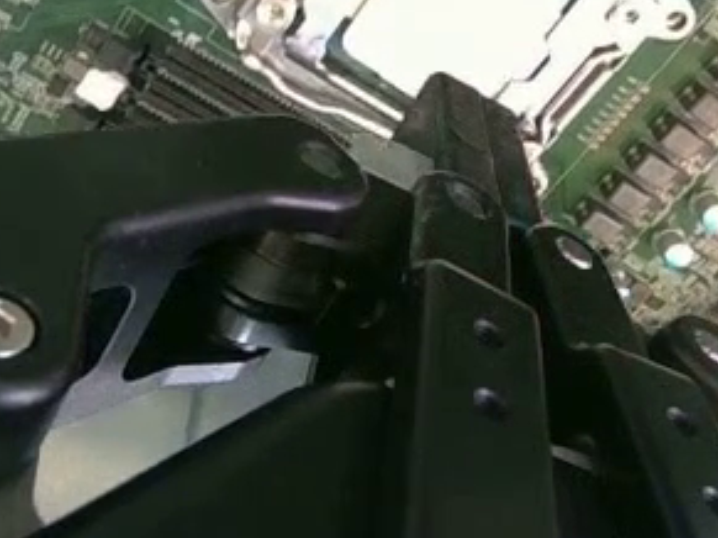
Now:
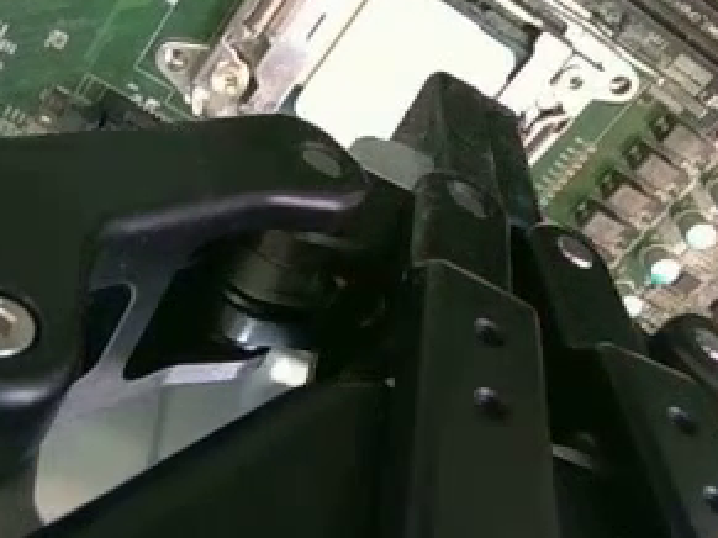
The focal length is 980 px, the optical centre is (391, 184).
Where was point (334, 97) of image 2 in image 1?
[383, 32]
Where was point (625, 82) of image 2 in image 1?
[681, 18]
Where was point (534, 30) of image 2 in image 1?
out of view
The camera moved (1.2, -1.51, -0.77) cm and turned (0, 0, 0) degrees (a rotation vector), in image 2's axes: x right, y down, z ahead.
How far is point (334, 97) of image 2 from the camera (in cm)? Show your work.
Match in image 1: (383, 32)
Lens distortion: small
With the camera's turn undone = (383, 32) rotated by (0, 0, 0) degrees = (383, 32)
Parallax in y = 32 - 97 = -65 px
Pixels from centre = 32 - 184 = -152 px
Depth = (focal length * move down - pixels from centre * move ahead) / parallax = (980 * (-1.51) - (-152) * (-0.77)) / (-65) = (-1479.8 - 117.04) / (-65) = -1596.84 / (-65) = 24.6 cm
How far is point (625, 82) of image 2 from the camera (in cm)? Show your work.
Match in image 1: (681, 18)
Lens distortion: small
With the camera's turn undone = (681, 18) rotated by (0, 0, 0) degrees = (681, 18)
Parallax in y = 18 - 82 = -64 px
Pixels from centre = 18 - 184 = -166 px
Depth = (focal length * move down - pixels from centre * move ahead) / parallax = (980 * (-1.51) - (-166) * (-0.77)) / (-64) = (-1479.8 - 127.82) / (-64) = -1607.62 / (-64) = 25.1 cm
